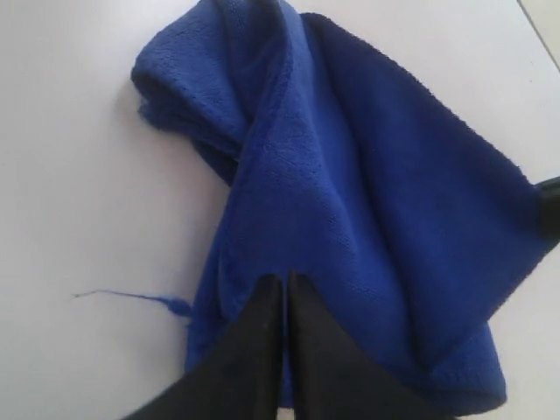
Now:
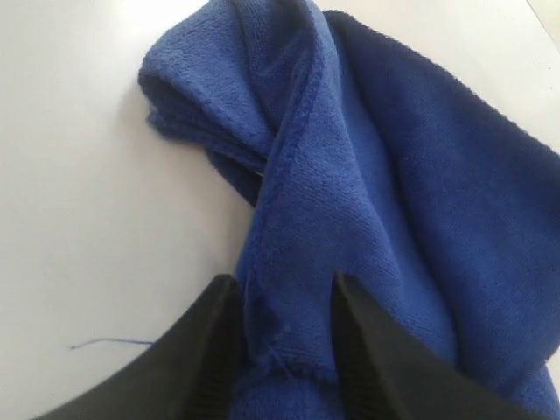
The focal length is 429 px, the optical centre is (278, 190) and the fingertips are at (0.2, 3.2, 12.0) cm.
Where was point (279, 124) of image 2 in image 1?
[254, 117]
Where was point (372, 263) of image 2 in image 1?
[331, 239]
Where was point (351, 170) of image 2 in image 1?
[314, 158]
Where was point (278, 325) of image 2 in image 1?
[247, 288]
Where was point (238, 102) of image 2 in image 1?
[219, 97]
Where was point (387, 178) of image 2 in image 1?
[353, 166]
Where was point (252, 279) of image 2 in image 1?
[224, 248]
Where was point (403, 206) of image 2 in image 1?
[367, 189]
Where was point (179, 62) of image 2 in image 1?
[167, 61]
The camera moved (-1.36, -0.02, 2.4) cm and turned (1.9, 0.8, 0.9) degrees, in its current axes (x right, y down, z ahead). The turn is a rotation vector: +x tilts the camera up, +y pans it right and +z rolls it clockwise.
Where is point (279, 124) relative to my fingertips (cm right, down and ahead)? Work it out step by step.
Match in image 1: (254, 117)
Lens distortion: small
Without the rotation = (254, 117) rotated by (-1.9, -0.8, -0.9) degrees = (247, 132)
Disparity in x = 247 - 279 = -32 px
Pixels from centre = 247 - 278 = -31 px
Depth = (focal length * move right - pixels from centre * move ahead) / disparity = (429 * (-1.36) - (-31) * 2.4) / (-32) = (-583.44 - (-74.4)) / (-32) = -509.04 / (-32) = 15.9 cm
Right of the camera = (x - centre x) * depth / focal length = (279 - 278) * 15.9 / 429 = 0.0 cm
Down from the camera = (y - centre y) * depth / focal length = (124 - 190) * 15.9 / 429 = -2.4 cm
From the fingertips = (right, down, depth) - fingertips = (0.0, -2.4, 15.9) - (0.2, 3.2, 12.0) = (-0.2, -5.6, 3.9) cm
Between the fingers? no
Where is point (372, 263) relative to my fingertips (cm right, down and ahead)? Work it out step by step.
Match in image 1: (331, 239)
Lens distortion: small
Without the rotation = (331, 239) rotated by (-1.9, -0.8, -0.9) degrees = (326, 253)
Disparity in x = 326 - 372 = -46 px
Pixels from centre = 326 - 278 = 48 px
Depth = (focal length * move right - pixels from centre * move ahead) / disparity = (429 * (-1.36) - 48 * 2.4) / (-46) = (-583.44 - 115.2) / (-46) = -698.64 / (-46) = 15.2 cm
Right of the camera = (x - centre x) * depth / focal length = (372 - 278) * 15.2 / 429 = 3.3 cm
Down from the camera = (y - centre y) * depth / focal length = (263 - 190) * 15.2 / 429 = 2.6 cm
From the fingertips = (right, down, depth) - fingertips = (3.3, 2.6, 15.2) - (0.2, 3.2, 12.0) = (3.1, -0.6, 3.2) cm
Between the fingers? no
